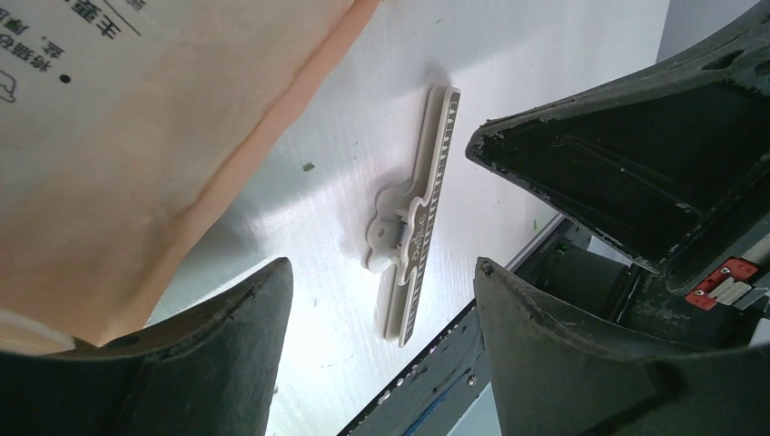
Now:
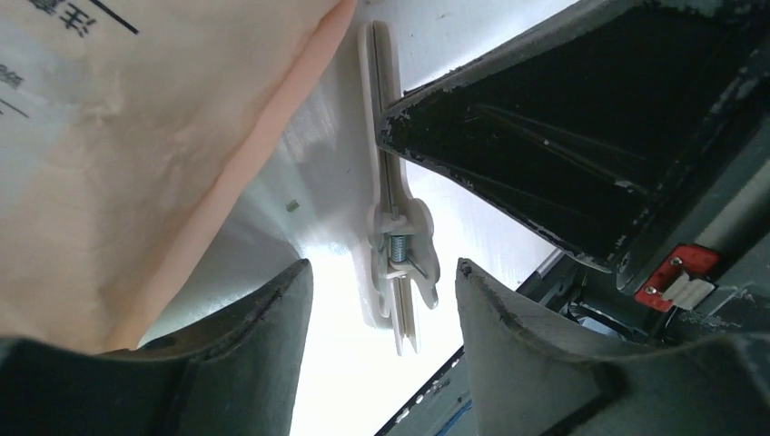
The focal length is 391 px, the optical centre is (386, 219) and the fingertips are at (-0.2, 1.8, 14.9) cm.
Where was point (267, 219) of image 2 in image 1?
[284, 175]
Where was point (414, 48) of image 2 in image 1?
[414, 45]
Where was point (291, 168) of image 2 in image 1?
[312, 131]
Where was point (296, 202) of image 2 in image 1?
[312, 164]
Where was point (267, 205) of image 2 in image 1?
[288, 161]
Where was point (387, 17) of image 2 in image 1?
[396, 16]
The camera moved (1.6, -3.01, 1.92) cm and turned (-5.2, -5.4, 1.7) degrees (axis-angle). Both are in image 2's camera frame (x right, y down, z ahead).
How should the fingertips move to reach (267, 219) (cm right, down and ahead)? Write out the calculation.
Match in image 1: (284, 175)
Lens distortion: small
Corrected for the turn = (284, 175) rotated by (5.2, 5.4, -1.7) degrees = (320, 142)
Disparity in y = 142 − 219 = -77 px
Pixels from centre = 142 − 219 = -77 px
Depth = (focal length × move down − pixels from centre × move ahead) ÷ disparity = (391 × (-3.01) − (-77) × 1.92) ÷ (-77) = (-1176.91 − (-147.84)) ÷ (-77) = -1029.07 ÷ (-77) = 13.4 cm
Right of the camera = (x − centre x) × depth ÷ focal length = (267 − 386) × 13.4 ÷ 391 = -4.1 cm
Down from the camera = (y − centre y) × depth ÷ focal length = (219 − 219) × 13.4 ÷ 391 = 0.0 cm
From the fingertips = (right, down, depth) − fingertips = (-4.1, 0.0, 13.4) − (-0.2, 1.8, 14.9) = (-3.9, -1.8, -1.5) cm
If I closed now, would that point be between the fingertips? no
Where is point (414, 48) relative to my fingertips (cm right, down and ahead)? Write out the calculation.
Match in image 1: (414, 45)
Lens distortion: small
Corrected for the turn = (414, 45) rotated by (5.2, 5.4, -1.7) degrees = (448, -3)
Disparity in y = -3 − 48 = -51 px
Pixels from centre = -3 − 219 = -222 px
Depth = (focal length × move down − pixels from centre × move ahead) ÷ disparity = (391 × (-3.01) − (-222) × 1.92) ÷ (-51) = (-1176.91 − (-426.24)) ÷ (-51) = -750.67 ÷ (-51) = 14.7 cm
Right of the camera = (x − centre x) × depth ÷ focal length = (414 − 386) × 14.7 ÷ 391 = 1.1 cm
Down from the camera = (y − centre y) × depth ÷ focal length = (48 − 219) × 14.7 ÷ 391 = -6.4 cm
From the fingertips = (right, down, depth) − fingertips = (1.1, -6.4, 14.7) − (-0.2, 1.8, 14.9) = (1.3, -8.2, -0.2) cm
If I closed now, would that point be between the fingertips? no
